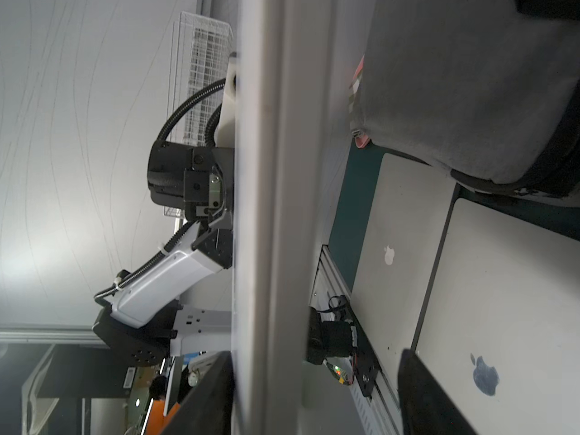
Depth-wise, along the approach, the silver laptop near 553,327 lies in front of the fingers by 122 mm.
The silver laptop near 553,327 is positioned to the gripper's right.
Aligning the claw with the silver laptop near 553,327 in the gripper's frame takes 206 mm right and 117 mm down.
